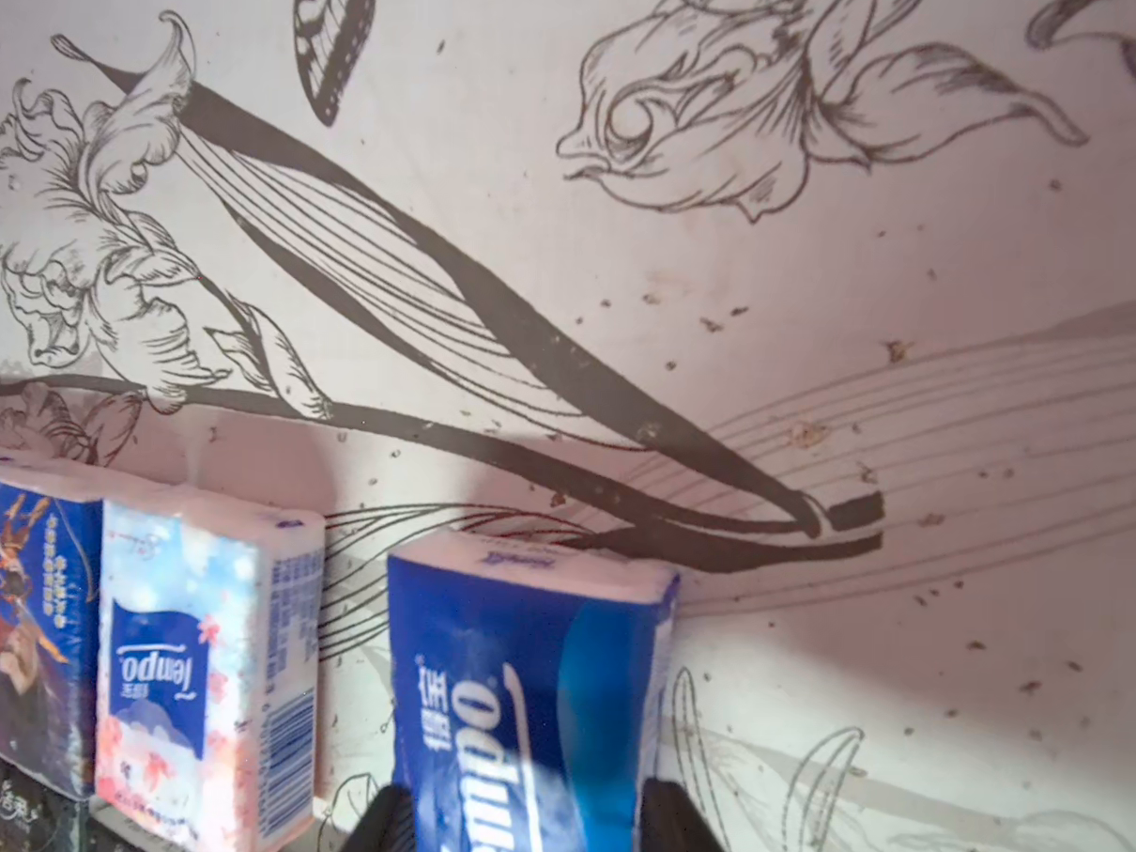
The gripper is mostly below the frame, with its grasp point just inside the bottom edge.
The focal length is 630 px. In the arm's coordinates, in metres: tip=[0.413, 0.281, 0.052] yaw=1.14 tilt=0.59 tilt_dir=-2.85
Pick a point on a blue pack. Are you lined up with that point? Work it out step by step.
Blue pack: at (527, 630)
Where the gripper would land: (547, 798)
Offset right in the picture ≈ -0.003 m
Offset up in the picture ≈ 0.026 m
Picture right, in the arm's axes = (cos(yaw), sin(yaw)) = (cos(1.14), sin(1.14)) = (0.418, 0.909)
Picture up, in the arm's axes = (-sin(yaw), cos(yaw)) = (-0.909, 0.418)
Move = offset right * picture right + offset up * picture up = -0.003 * (0.418, 0.909) + 0.026 * (-0.909, 0.418) = (-0.025, 0.008) m
Goal = tip + move = (0.413, 0.281) + (-0.025, 0.008) = (0.388, 0.289) m
Length of the move = sqrt((-0.025)^2 + 0.008^2) = 0.026 m
Lined up (within 0.02 m)? 0.026 >= 0.02, so no
